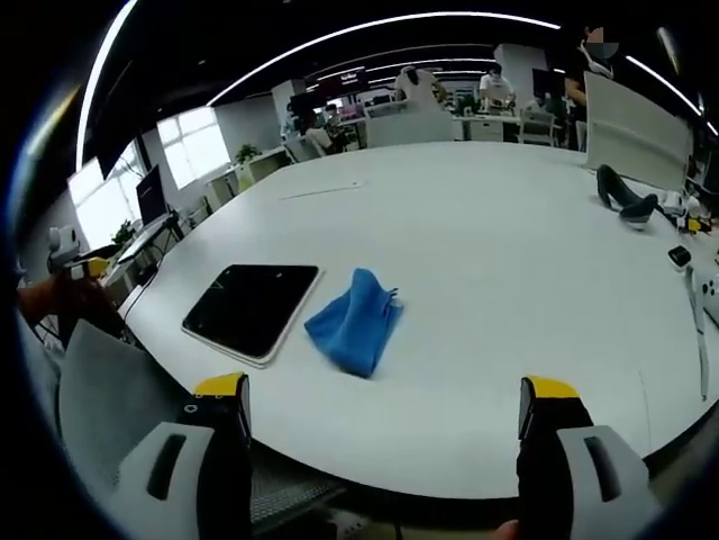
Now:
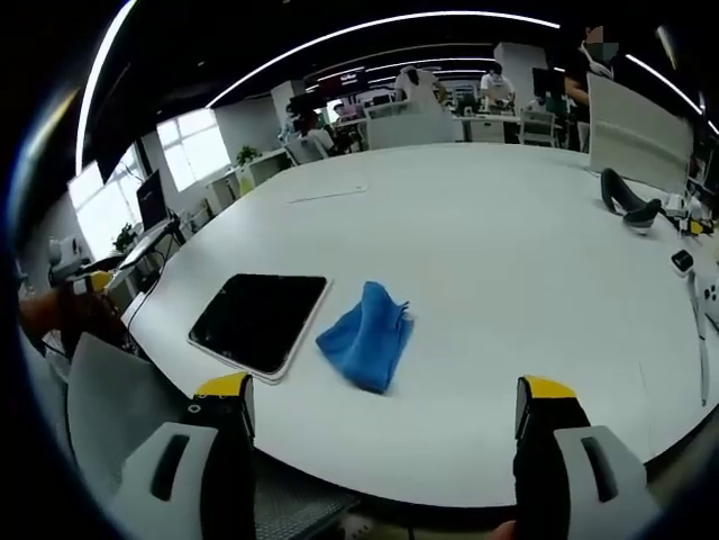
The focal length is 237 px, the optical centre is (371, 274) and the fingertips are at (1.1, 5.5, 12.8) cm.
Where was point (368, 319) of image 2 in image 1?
[355, 304]
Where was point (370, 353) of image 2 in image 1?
[356, 337]
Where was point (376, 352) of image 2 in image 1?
[363, 336]
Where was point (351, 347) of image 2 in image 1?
[337, 330]
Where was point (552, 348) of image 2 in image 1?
[543, 341]
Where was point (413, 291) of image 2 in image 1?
[403, 280]
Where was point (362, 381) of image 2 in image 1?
[347, 365]
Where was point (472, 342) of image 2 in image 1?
[461, 330]
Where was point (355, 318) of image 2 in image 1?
[343, 304]
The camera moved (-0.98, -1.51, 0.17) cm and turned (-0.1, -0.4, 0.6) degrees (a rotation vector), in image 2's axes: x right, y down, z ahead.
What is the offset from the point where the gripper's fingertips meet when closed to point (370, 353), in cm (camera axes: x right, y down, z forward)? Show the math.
Same point in image 1: (356, 337)
Lens distortion: too large to triangulate
Estimated depth ≈ 20.6 cm
Right of the camera ≈ -0.1 cm
Down from the camera ≈ 7.2 cm
Offset = (right, down, depth) - fingertips = (-0.1, 7.2, 20.6) - (1.1, 5.5, 12.8) = (-1.2, 1.7, 7.8) cm
Would the fingertips close on that exact spot? no
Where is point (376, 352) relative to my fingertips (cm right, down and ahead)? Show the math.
Same point in image 1: (363, 336)
Lens distortion: too large to triangulate
Estimated depth ≈ 20.9 cm
Right of the camera ≈ 0.5 cm
Down from the camera ≈ 7.2 cm
Offset = (right, down, depth) - fingertips = (0.5, 7.2, 20.9) - (1.1, 5.5, 12.8) = (-0.6, 1.7, 8.1) cm
Would the fingertips close on that exact spot? no
